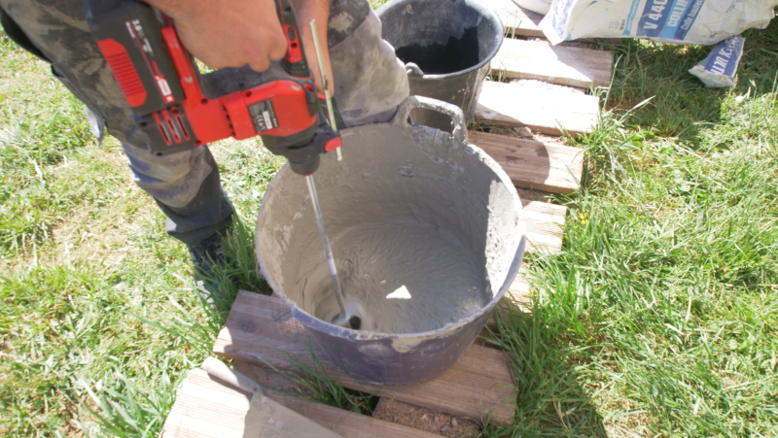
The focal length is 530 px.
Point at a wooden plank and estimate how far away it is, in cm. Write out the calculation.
Position in the image: (289, 341)
Edge pixels: (225, 326), (513, 399)
Size in the image = √((513 - 225)² + (399 - 326)²) = 297 px
Actual size ≈ 51.1 cm
Depth = focal length · actual size / size in the image = 530 · 51.1 / 297 = 91.2 cm
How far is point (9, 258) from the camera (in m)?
1.164
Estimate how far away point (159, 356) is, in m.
0.999
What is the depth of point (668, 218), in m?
1.090
